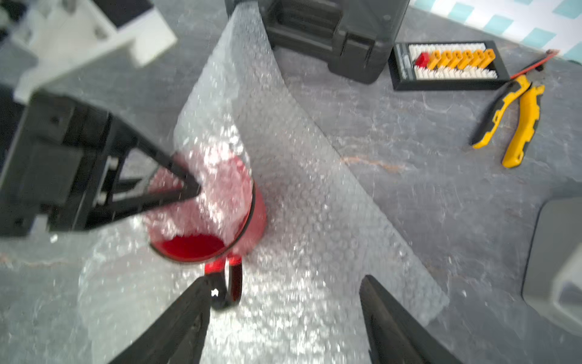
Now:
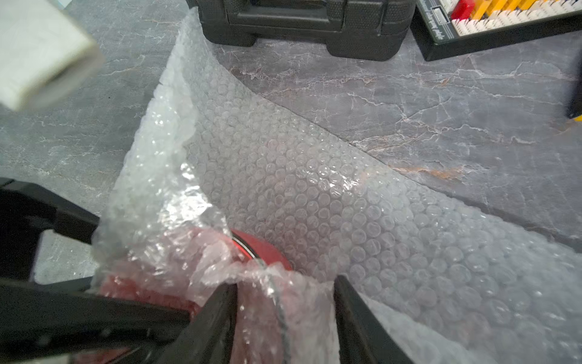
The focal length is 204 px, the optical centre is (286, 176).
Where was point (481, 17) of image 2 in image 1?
[433, 68]
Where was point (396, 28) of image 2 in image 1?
[376, 65]
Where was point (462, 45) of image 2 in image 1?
[418, 85]
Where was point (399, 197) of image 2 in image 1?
[360, 179]
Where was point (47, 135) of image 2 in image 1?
[85, 90]
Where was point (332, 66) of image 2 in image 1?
[329, 80]
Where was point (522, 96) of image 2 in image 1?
[448, 126]
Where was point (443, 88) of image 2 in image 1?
[401, 112]
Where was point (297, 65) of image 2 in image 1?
[304, 73]
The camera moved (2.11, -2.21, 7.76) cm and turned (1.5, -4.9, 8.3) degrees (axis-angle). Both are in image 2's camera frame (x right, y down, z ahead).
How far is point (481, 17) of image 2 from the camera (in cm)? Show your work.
Match in image 1: (433, 68)
Lens distortion: small, but non-square pixels can throw off triangulation
Estimated depth: about 20.0 cm
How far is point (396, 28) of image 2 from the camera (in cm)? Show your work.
Match in image 1: (376, 65)
Lens distortion: small, but non-square pixels can throw off triangulation
Estimated depth: about 18.3 cm
